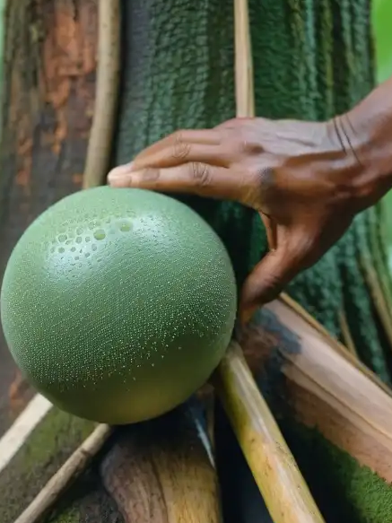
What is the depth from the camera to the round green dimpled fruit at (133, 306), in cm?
62.9
